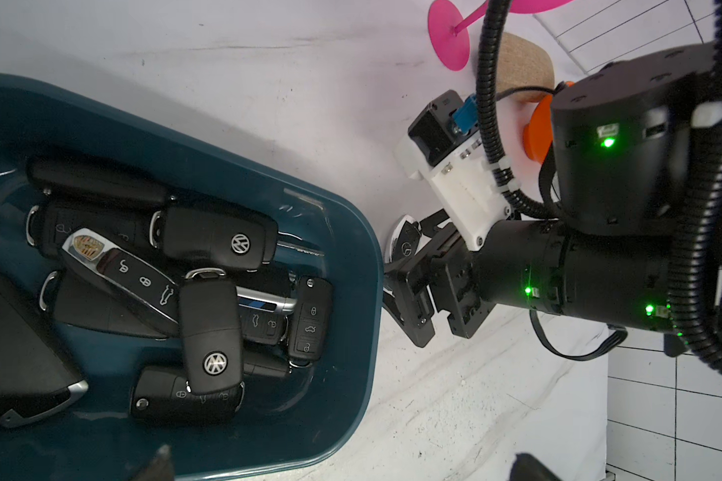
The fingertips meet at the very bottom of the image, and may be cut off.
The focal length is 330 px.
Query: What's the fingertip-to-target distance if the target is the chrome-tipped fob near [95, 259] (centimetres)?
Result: 15.9
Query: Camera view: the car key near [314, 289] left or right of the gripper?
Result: left
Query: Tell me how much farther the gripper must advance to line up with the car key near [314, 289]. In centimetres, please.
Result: 17.1
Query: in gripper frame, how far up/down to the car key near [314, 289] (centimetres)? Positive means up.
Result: -3.8
